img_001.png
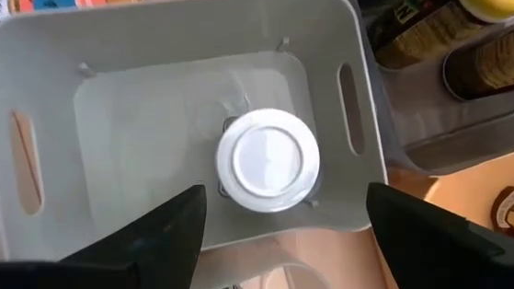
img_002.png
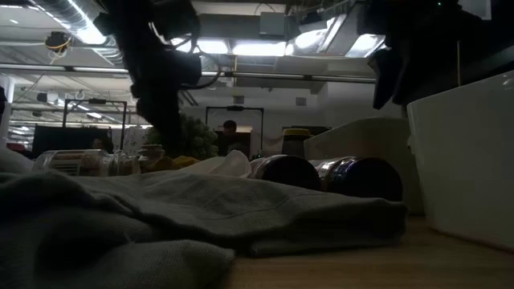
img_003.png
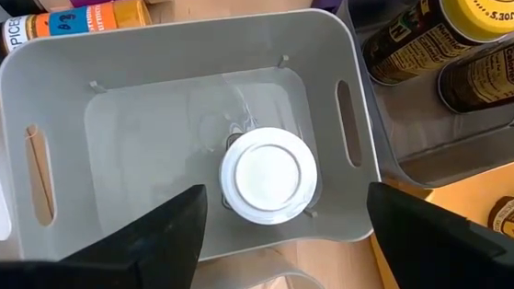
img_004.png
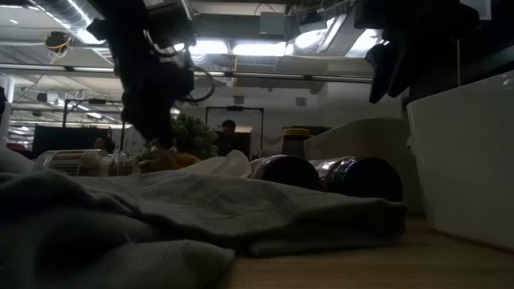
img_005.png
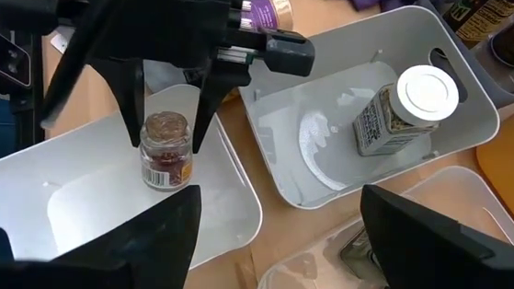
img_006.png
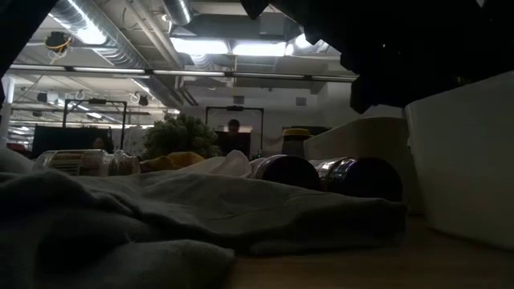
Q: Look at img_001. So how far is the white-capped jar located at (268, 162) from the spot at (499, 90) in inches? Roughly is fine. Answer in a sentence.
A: Measured point to point, the white-capped jar located at (268, 162) and the spot at (499, 90) are 9 in apart.
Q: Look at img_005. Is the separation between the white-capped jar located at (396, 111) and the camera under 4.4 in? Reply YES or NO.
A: NO
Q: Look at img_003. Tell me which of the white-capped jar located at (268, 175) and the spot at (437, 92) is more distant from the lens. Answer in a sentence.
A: When the white-capped jar located at (268, 175) and the spot at (437, 92) are compared by camera distance, the farther is the spot at (437, 92).
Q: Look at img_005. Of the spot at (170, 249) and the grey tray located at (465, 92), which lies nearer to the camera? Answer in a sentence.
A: Measured from the camera, the closer of the spot at (170, 249) and the grey tray located at (465, 92) is the spot at (170, 249).
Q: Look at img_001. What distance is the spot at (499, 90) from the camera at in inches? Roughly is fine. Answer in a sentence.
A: The estimated depth of the spot at (499, 90) from the camera is 9 in.
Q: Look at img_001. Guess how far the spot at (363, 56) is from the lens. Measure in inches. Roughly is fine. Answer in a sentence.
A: The distance from the camera to the spot at (363, 56) is 7 in.
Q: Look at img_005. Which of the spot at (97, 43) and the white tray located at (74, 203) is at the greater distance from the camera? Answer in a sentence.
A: From the camera's viewpoint, the farther of the spot at (97, 43) and the white tray located at (74, 203) is the white tray located at (74, 203).
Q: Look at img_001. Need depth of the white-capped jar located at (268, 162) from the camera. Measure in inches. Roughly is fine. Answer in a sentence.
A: Measured from the camera, the white-capped jar located at (268, 162) is 5 in away.
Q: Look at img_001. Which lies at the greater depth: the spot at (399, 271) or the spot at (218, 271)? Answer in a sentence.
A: Of the spot at (399, 271) and the spot at (218, 271), the more distant from the viewpoint is the spot at (218, 271).
